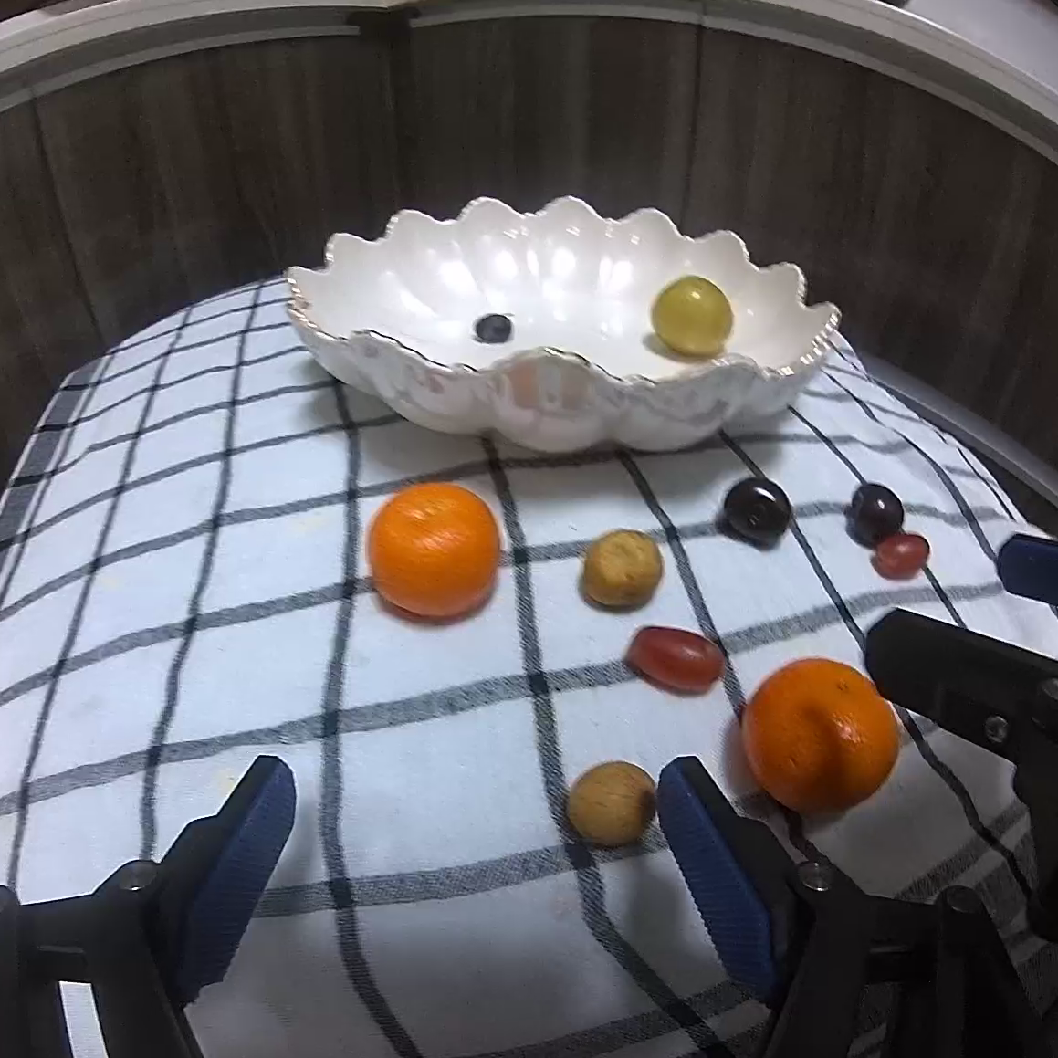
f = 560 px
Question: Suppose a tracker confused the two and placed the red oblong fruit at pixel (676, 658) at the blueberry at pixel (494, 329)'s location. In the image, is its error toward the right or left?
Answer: Left

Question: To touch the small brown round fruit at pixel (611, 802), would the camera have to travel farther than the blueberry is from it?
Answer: No

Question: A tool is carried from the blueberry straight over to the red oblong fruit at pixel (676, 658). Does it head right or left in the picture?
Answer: Right

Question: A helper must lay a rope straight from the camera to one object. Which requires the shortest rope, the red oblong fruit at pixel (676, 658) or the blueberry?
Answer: The red oblong fruit

